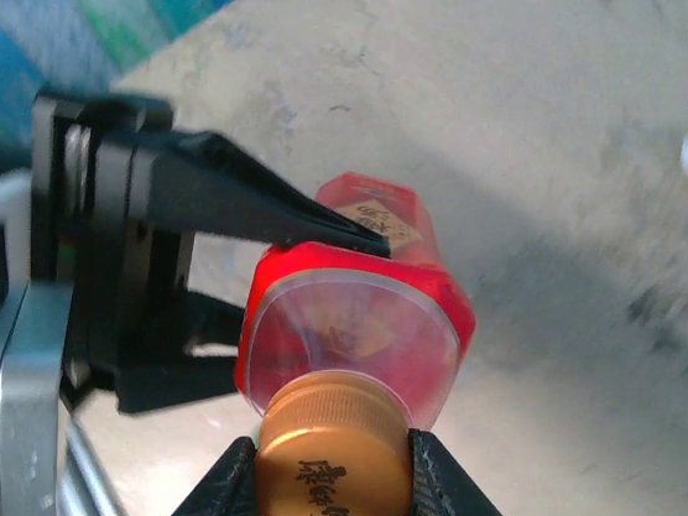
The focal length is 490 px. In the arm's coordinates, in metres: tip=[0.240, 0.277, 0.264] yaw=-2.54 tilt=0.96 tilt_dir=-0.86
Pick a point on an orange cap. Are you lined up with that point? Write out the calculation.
Orange cap: at (331, 464)
Where the gripper would land if lowered straight down: (335, 459)
Gap right in the picture ~ 0.003 m
Gap up in the picture ~ -0.003 m
Picture right, in the arm's axes = (cos(yaw), sin(yaw)) = (cos(-2.54), sin(-2.54)) = (-0.824, -0.566)
Picture up, in the arm's axes = (-sin(yaw), cos(yaw)) = (0.566, -0.824)
Move = gap right * picture right + gap up * picture up = 0.003 * (-0.824, -0.566) + (-0.003) * (0.566, -0.824) = (-0.004, 0.001) m
Target = tip + move = (0.240, 0.277) + (-0.004, 0.001) = (0.236, 0.278) m
Distance to move = sqrt((-0.004)**2 + 0.001**2) = 0.004 m
Lined up (within 0.02 m)? 0.004 < 0.02, so yes
